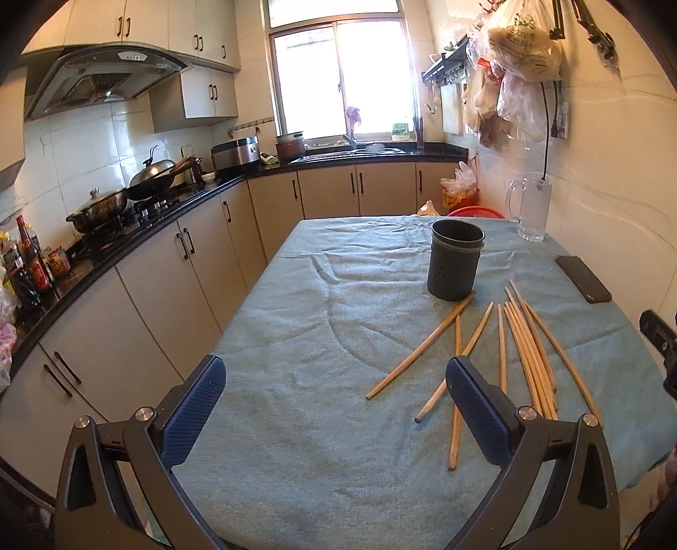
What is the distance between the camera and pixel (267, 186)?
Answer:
About 5 ft.
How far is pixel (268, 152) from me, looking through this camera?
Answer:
About 6 ft.
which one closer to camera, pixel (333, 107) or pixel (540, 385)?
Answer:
Pixel (540, 385).
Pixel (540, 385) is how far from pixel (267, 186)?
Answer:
About 6 ft.
